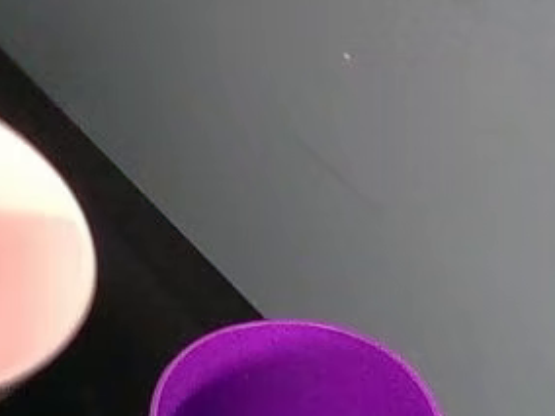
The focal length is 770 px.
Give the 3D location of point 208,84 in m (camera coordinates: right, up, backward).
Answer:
(-0.068, 0.120, -0.743)

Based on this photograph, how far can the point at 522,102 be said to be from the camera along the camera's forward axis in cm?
61.7

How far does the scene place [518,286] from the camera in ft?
2.165

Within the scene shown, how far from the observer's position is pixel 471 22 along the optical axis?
2.023ft

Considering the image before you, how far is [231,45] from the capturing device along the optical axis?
2.357ft

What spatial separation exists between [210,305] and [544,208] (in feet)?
1.127

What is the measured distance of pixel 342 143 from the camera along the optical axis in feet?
2.282

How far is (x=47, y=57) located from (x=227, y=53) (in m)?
0.230

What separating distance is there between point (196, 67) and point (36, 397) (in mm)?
493

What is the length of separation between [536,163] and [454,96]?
84mm

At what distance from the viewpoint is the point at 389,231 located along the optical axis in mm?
700

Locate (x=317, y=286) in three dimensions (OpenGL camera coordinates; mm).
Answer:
(37, -74, -749)

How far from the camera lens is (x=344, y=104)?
684 mm

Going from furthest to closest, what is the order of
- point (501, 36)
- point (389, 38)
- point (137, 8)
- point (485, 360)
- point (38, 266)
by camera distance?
point (137, 8)
point (485, 360)
point (389, 38)
point (501, 36)
point (38, 266)

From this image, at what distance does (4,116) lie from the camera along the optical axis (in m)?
0.412

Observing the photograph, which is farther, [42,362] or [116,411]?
[116,411]

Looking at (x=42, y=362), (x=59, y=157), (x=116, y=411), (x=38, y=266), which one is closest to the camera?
(x=42, y=362)

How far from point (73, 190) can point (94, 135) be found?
438mm

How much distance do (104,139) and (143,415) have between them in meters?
0.538

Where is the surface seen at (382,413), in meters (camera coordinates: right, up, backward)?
(0.021, -0.041, -0.158)

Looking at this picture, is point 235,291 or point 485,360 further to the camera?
point 485,360

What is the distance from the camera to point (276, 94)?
71.1 centimetres
